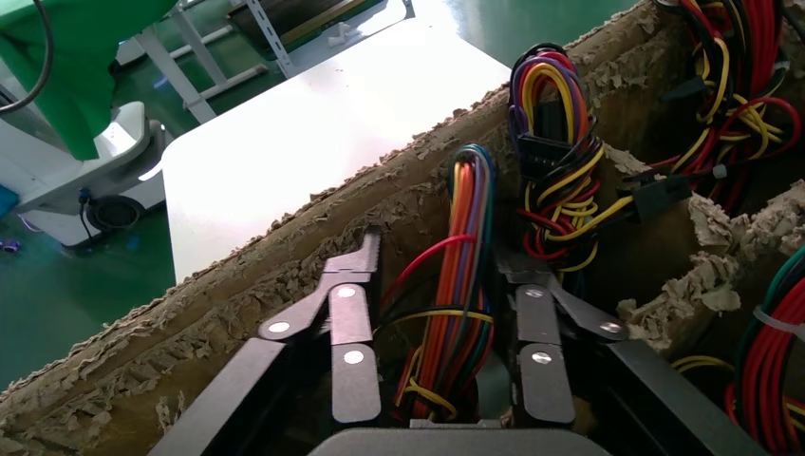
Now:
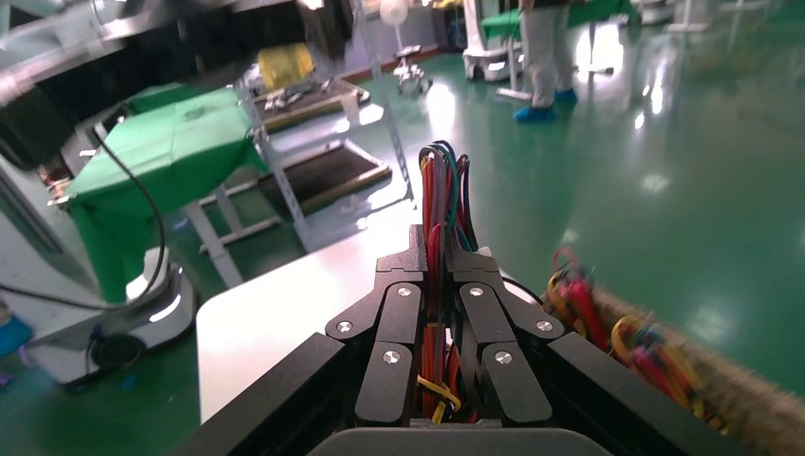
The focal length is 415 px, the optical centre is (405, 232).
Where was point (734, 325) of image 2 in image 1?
hidden
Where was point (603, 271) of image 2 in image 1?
hidden
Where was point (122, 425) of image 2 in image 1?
[135, 282]
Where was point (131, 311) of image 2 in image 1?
[116, 171]
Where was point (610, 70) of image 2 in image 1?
out of view
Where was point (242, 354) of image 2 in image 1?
[216, 195]
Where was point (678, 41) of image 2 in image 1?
out of view
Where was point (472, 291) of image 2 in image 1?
on the gripper
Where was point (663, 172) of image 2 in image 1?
out of view
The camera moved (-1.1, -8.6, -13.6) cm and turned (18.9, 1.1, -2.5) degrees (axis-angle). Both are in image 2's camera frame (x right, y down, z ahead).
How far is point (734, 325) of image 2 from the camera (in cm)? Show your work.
Match in image 1: hidden, so can't triangulate
Depth ≈ 134.1 cm
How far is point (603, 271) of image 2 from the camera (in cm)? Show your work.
Match in image 1: hidden, so can't triangulate
Depth ≈ 167.8 cm
